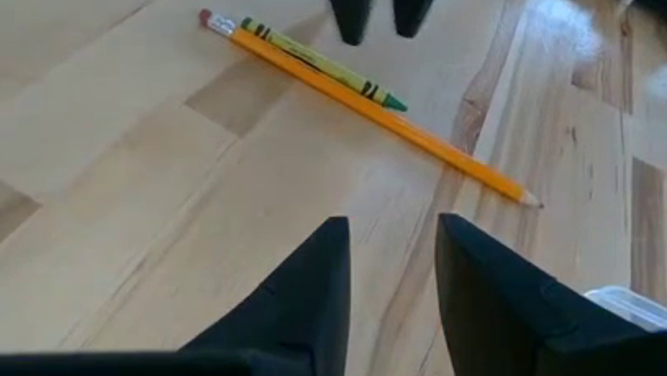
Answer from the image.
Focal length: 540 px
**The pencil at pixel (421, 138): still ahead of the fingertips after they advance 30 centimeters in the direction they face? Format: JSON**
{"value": false}

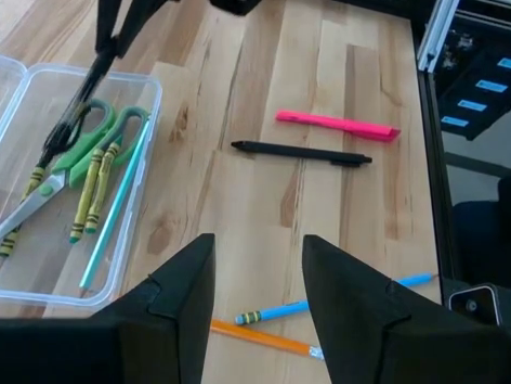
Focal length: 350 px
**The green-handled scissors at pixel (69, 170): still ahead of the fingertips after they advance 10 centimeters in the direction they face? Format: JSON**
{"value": true}

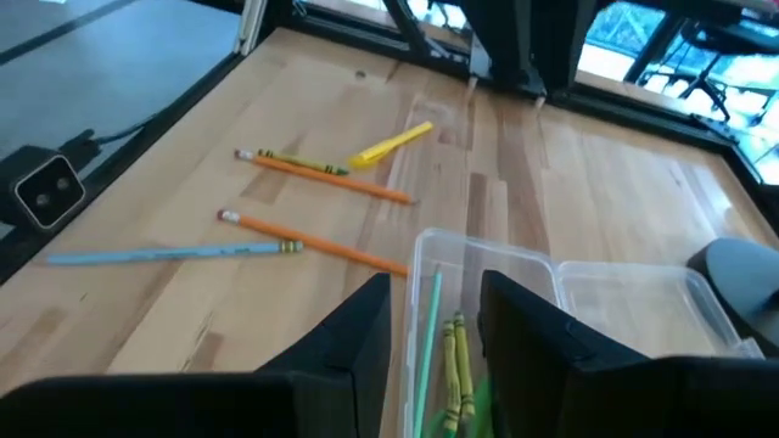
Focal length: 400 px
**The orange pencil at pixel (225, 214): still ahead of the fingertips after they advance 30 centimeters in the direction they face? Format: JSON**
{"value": false}

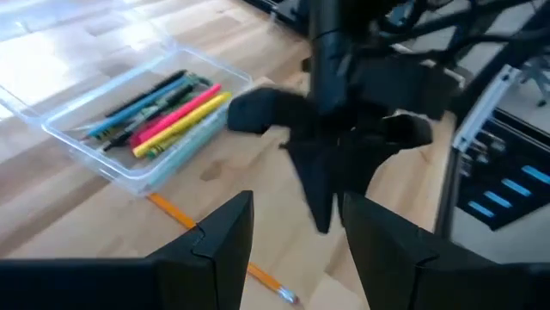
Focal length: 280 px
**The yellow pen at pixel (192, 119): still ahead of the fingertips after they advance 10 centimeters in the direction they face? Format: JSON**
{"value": true}

